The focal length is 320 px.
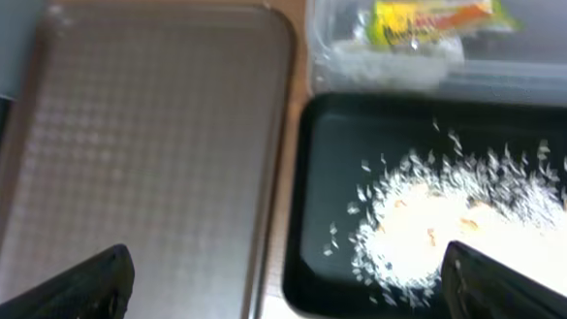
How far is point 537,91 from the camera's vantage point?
234 millimetres

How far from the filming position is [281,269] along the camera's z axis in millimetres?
266

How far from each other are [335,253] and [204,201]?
136 millimetres

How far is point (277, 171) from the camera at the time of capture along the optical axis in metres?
0.305

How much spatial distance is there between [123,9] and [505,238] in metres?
0.448

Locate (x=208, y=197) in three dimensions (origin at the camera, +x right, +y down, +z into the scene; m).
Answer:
(-0.074, 0.037, 0.312)

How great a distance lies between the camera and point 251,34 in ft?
1.066

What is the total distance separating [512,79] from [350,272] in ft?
0.661

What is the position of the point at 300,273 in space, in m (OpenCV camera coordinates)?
(0.016, 0.105, 0.291)

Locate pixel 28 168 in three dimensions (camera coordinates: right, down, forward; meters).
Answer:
(-0.282, 0.010, 0.342)

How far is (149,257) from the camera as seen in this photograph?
314 millimetres

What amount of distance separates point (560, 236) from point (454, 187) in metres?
0.092

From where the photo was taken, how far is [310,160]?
0.992 ft

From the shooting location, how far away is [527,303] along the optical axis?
62mm

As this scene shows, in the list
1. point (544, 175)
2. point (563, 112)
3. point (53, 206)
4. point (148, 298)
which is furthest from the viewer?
point (53, 206)

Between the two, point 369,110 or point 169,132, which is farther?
point 169,132

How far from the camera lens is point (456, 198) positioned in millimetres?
280

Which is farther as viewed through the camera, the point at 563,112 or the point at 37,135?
the point at 37,135

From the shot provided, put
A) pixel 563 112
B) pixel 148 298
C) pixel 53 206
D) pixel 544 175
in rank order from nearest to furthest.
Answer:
pixel 563 112, pixel 544 175, pixel 148 298, pixel 53 206

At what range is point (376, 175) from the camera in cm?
29.2

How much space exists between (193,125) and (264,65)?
9.5cm

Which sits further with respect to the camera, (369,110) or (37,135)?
(37,135)

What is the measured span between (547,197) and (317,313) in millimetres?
221
